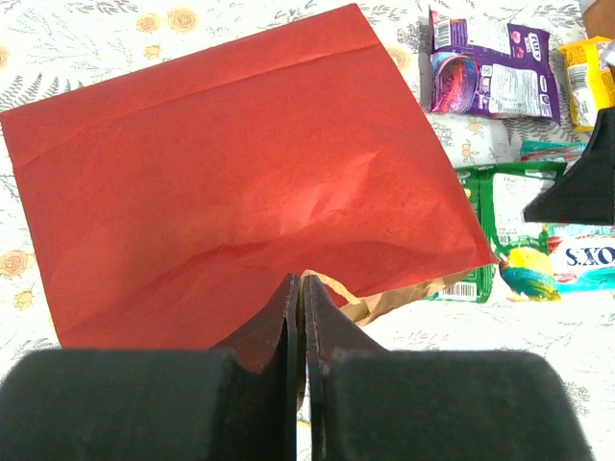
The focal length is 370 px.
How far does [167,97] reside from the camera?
0.285 metres

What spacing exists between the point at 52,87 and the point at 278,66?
0.957 feet

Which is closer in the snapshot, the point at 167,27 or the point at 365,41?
the point at 365,41

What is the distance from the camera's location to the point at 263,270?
23.8 cm

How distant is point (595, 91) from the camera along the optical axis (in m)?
0.447

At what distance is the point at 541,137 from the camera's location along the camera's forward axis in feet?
1.490

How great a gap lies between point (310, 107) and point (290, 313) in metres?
0.217

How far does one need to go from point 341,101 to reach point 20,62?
15.21 inches

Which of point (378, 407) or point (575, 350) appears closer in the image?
point (378, 407)

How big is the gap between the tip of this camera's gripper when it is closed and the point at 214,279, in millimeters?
106

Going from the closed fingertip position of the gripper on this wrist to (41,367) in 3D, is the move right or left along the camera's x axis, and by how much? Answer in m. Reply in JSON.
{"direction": "left", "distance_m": 0.020}

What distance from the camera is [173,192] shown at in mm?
262

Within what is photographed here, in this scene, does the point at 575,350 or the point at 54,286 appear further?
the point at 575,350

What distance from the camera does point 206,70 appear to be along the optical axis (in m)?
0.294

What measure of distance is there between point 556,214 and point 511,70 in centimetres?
19.5

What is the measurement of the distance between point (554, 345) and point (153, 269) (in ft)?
1.369

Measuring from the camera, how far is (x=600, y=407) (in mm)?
396

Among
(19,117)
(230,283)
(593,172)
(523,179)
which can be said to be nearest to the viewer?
(230,283)

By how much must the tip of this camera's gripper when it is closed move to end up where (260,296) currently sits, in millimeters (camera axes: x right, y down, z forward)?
(-26, 18, 80)

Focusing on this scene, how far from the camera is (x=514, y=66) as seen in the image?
17.46 inches

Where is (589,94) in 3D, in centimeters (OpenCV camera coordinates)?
(33.8, -17.1, 44.6)

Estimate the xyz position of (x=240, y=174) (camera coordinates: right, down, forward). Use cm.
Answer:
(-4.9, -4.4, 26.4)

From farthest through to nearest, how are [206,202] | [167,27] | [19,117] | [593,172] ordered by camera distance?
[167,27] → [593,172] → [19,117] → [206,202]

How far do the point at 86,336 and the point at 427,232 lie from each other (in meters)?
0.230

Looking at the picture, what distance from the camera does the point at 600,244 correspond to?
1.338 ft

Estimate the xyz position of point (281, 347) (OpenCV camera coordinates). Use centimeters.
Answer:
(-0.6, 2.4, 7.9)

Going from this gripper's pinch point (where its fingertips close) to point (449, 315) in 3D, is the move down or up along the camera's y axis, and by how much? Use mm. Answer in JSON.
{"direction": "down", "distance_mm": 67}
